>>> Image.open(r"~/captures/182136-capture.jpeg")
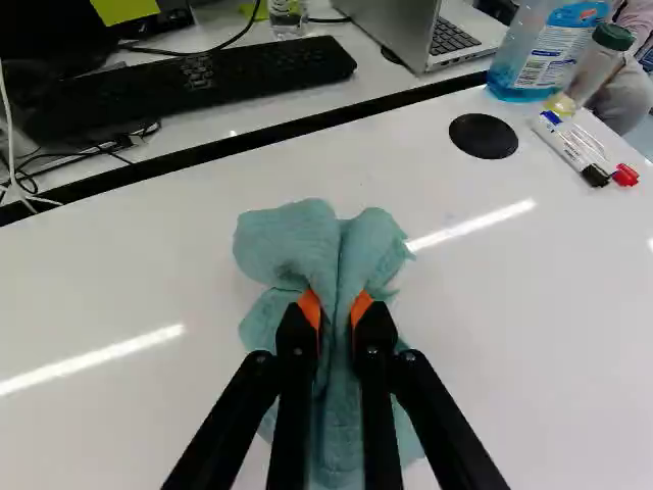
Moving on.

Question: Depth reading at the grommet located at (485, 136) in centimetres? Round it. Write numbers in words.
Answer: thirty-two centimetres

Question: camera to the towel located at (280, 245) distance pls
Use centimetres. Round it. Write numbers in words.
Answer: fifteen centimetres

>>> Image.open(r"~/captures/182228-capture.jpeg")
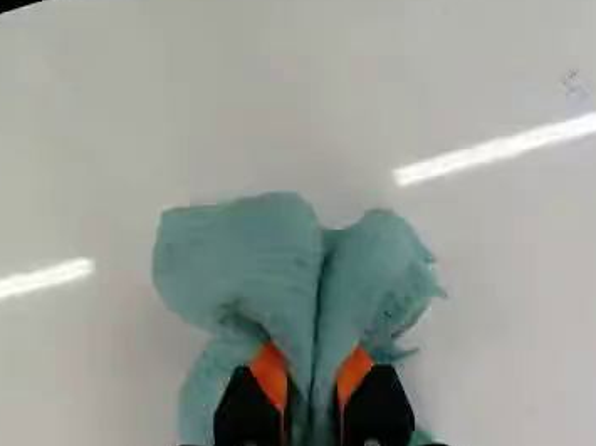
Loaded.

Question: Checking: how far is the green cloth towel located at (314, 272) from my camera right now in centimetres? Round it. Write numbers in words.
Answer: fourteen centimetres

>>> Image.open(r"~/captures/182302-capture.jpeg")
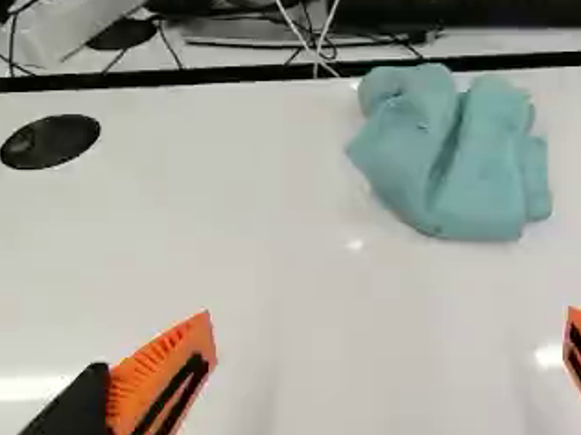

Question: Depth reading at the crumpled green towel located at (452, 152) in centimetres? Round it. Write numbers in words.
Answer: thirty-seven centimetres

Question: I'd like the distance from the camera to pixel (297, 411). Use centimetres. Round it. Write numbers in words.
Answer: twenty-six centimetres

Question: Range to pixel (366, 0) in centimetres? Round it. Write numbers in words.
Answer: fifty-eight centimetres

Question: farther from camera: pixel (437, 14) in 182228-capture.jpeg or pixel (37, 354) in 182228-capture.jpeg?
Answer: pixel (437, 14) in 182228-capture.jpeg

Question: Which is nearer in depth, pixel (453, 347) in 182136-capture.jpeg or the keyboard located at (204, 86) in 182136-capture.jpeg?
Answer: pixel (453, 347) in 182136-capture.jpeg

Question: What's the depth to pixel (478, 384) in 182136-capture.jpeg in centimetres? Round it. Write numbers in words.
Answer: twenty centimetres

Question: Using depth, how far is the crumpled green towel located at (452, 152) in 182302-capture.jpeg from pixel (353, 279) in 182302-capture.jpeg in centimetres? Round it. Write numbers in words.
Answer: fifteen centimetres

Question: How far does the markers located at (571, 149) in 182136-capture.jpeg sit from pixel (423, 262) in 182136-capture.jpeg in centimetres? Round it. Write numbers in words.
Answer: twenty-five centimetres

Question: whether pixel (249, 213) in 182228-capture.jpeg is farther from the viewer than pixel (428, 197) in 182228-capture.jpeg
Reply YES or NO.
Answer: NO

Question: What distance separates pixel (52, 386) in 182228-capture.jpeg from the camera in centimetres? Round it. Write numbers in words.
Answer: twenty-five centimetres

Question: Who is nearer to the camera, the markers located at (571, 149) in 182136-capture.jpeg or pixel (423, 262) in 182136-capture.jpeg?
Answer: pixel (423, 262) in 182136-capture.jpeg

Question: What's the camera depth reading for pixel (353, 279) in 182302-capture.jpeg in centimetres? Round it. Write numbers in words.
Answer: thirty-two centimetres

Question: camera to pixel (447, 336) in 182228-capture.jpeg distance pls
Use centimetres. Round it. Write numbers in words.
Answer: twenty-five centimetres

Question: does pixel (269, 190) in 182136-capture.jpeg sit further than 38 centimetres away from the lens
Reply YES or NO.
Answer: NO

